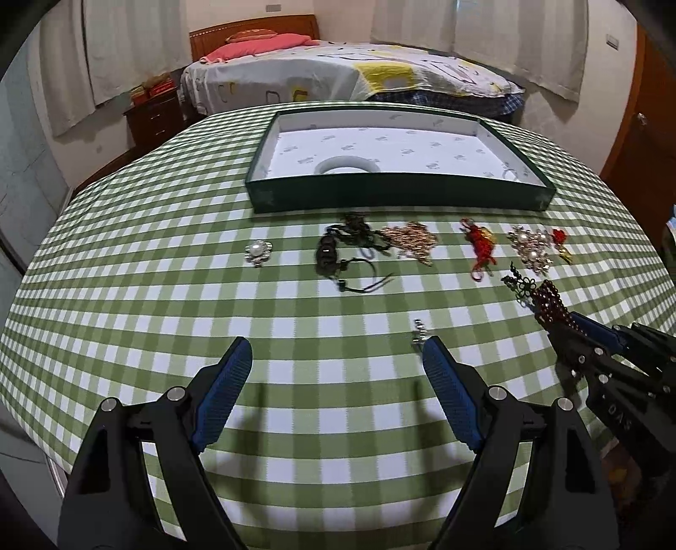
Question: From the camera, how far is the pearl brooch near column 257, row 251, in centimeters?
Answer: 18.9 cm

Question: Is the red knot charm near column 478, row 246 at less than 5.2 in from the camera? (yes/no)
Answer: no

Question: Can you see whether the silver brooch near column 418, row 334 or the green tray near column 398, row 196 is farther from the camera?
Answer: the green tray

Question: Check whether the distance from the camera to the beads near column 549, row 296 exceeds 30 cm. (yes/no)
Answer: no

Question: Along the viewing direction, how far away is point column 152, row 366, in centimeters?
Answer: 13.5 cm

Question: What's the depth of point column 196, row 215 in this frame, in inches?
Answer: 9.0 in

